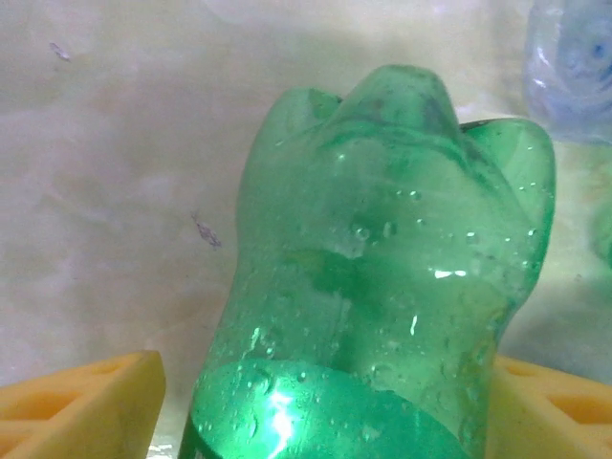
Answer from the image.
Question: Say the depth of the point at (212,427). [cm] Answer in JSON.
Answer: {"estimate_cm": 6.4}

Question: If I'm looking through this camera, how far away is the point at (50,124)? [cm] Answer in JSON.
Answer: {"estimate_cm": 10.0}

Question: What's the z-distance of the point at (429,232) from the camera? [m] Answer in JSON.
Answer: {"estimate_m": 0.067}

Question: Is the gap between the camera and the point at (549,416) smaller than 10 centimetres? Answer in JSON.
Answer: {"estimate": true}

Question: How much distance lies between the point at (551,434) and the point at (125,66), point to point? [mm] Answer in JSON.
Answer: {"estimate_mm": 127}

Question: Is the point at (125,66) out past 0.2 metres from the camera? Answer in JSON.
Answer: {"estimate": false}

